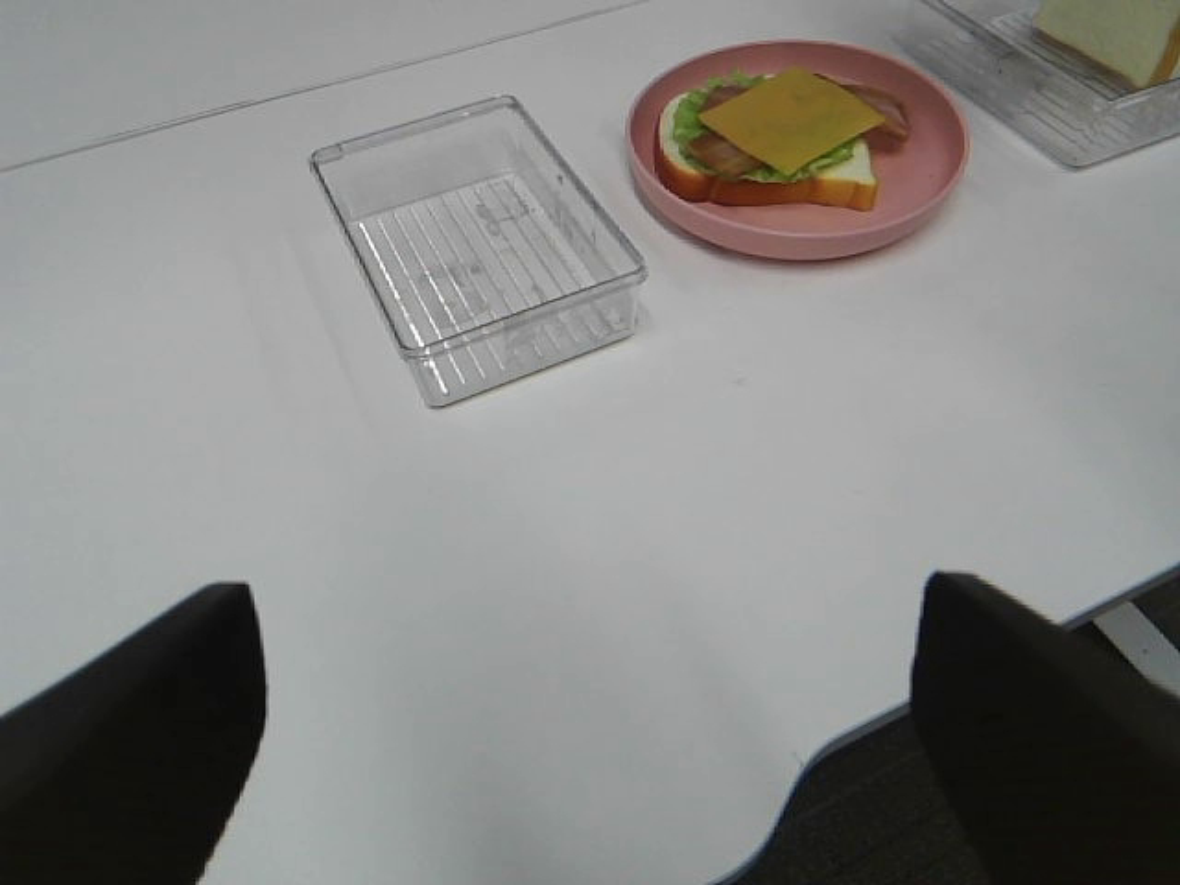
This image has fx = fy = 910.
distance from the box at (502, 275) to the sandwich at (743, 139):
16.8 cm
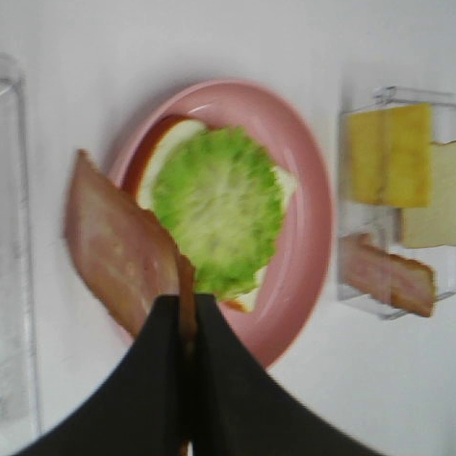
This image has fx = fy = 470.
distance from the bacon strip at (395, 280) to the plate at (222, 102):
21.0 cm
